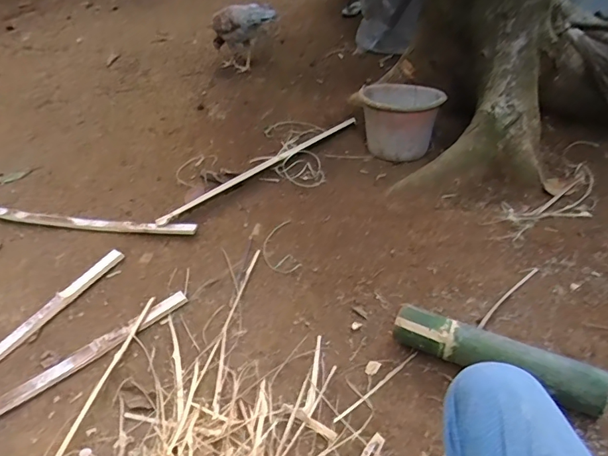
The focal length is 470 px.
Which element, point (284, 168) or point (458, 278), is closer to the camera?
point (458, 278)

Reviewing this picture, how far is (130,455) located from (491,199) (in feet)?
3.562

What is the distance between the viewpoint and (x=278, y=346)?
0.996 metres

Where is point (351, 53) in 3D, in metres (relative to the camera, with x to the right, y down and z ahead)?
(0.215, -0.797, 2.116)

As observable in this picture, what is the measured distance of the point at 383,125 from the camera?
4.677 ft

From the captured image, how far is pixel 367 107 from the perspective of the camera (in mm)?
1418

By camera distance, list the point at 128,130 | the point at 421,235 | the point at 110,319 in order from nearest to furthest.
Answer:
the point at 110,319, the point at 421,235, the point at 128,130

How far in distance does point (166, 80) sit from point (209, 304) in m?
1.315

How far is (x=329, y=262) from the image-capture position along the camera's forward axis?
1.168 metres

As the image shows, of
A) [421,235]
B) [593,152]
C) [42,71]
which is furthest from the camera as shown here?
[42,71]

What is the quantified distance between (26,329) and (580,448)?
110.1 centimetres

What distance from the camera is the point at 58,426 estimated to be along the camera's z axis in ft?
3.052

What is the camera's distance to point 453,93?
5.559 feet

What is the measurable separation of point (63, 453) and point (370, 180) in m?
1.022

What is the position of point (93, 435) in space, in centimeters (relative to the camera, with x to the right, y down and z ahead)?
(-39.7, 39.2, 89.5)

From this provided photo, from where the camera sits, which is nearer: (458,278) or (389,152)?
(458,278)

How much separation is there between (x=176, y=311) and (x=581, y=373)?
819 millimetres

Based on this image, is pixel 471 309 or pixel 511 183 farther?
pixel 511 183

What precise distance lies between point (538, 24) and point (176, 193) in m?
1.249

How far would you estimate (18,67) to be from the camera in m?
2.265

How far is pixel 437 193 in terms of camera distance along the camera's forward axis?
1.353m

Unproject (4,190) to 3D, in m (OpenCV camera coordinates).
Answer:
(-0.953, -0.120, 1.513)

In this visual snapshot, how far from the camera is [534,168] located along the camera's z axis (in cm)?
129.1
